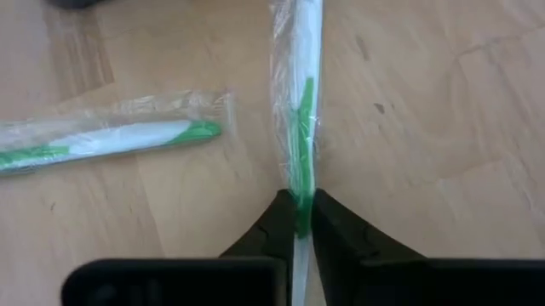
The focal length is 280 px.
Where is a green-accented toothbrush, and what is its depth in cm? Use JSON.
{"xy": [139, 136], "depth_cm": 10.7}
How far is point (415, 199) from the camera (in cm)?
10.5
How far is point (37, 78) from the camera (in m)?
0.116
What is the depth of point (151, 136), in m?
0.107
